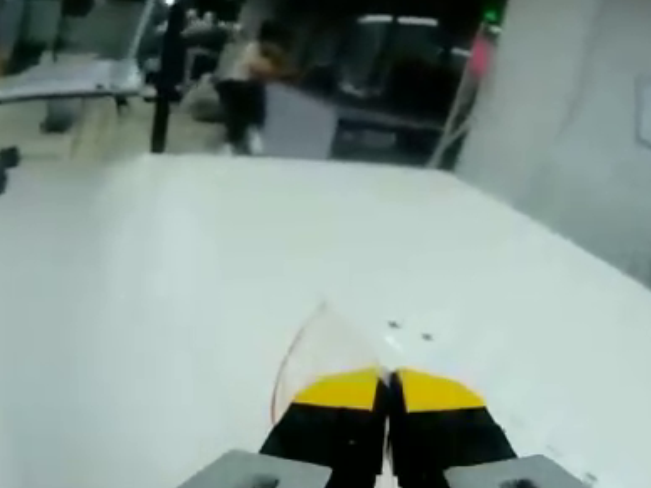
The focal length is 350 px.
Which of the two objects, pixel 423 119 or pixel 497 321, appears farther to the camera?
pixel 423 119

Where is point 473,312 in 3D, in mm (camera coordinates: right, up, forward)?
(167, -82, 381)

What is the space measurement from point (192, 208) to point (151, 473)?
347mm

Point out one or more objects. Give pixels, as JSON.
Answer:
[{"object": "clear film", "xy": [317, 351]}]

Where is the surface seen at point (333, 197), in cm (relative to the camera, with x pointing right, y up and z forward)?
(1.3, 7.9, 60.5)

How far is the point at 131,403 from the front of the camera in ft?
0.64

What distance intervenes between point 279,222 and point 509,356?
326 mm

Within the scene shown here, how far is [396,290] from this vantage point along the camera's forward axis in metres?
0.39

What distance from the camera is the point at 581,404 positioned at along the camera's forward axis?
0.841ft

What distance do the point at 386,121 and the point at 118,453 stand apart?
2228 millimetres

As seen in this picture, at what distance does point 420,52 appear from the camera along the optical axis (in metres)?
2.84

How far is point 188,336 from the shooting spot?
26.5 centimetres

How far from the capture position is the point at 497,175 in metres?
2.25

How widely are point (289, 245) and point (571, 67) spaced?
231.2cm

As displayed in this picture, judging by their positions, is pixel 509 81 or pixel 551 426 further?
pixel 509 81

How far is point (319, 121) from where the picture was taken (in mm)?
2062

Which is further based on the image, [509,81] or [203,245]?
[509,81]

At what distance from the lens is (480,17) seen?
231.3 centimetres
